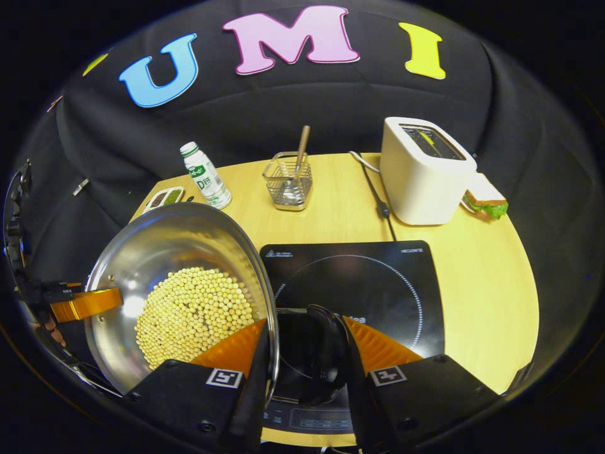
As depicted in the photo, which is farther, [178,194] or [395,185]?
[178,194]

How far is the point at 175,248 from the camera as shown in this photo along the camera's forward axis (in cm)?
21.1

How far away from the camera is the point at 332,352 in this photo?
9.1cm

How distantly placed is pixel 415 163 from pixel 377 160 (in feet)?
0.959

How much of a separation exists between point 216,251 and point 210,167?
0.319 m

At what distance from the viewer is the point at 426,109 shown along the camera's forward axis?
51.7 centimetres

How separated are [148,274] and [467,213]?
60.7cm

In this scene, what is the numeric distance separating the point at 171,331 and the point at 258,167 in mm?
565

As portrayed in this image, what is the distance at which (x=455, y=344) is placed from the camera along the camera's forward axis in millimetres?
197

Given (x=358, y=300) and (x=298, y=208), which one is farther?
(x=298, y=208)

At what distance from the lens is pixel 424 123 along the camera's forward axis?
33.9 cm

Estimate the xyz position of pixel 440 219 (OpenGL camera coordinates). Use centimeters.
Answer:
(26.8, 1.9, -33.1)

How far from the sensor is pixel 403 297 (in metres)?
0.237

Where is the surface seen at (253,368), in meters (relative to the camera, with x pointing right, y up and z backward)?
(-0.022, -0.073, -0.069)

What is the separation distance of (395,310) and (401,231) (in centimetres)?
19.1

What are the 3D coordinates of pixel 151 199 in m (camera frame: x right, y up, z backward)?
(-0.549, 0.118, -0.588)

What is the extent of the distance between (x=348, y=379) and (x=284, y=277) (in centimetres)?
23.3

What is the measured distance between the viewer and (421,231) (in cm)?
35.5

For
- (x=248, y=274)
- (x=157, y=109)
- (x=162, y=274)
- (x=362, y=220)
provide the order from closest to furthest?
(x=248, y=274), (x=162, y=274), (x=362, y=220), (x=157, y=109)

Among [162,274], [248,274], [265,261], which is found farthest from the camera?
[265,261]

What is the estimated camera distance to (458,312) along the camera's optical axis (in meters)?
0.232

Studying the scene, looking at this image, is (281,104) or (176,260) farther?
(281,104)

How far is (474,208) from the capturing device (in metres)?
0.323
